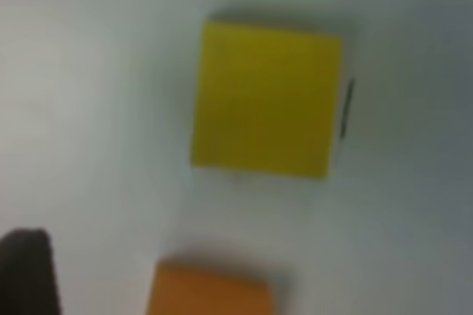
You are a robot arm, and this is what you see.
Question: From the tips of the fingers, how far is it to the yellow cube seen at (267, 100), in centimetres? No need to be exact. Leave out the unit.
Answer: 8

